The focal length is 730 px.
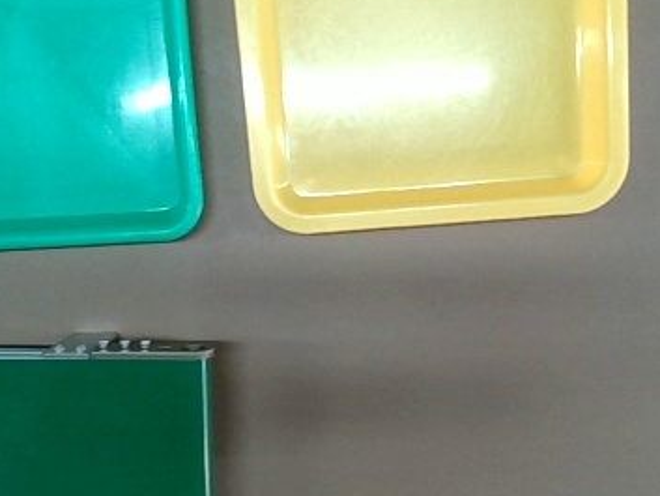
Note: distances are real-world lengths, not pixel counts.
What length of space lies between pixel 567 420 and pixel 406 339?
0.467ft

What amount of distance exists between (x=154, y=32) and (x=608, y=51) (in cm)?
32.0

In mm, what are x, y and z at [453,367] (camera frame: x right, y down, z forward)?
(95, 93, 554)

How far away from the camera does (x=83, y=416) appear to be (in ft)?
1.63

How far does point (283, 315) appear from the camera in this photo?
1.812 ft

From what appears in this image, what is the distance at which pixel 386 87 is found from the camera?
1.741 feet

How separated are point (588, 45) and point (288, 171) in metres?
0.23

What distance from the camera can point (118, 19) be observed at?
53.2cm

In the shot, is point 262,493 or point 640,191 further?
point 262,493

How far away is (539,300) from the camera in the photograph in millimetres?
545

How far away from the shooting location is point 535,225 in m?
0.54

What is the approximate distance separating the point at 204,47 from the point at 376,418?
1.004 feet

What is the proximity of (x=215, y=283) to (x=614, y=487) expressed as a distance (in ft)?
1.16

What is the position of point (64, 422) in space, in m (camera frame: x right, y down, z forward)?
(-0.184, 0.121, 0.497)

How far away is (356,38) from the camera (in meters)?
0.53

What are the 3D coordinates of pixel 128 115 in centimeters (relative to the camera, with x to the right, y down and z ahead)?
(-14.8, -9.7, 54.0)

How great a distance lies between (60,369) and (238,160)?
19.4 cm

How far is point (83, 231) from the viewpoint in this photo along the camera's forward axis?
0.53 m

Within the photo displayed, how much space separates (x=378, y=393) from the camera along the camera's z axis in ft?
1.83
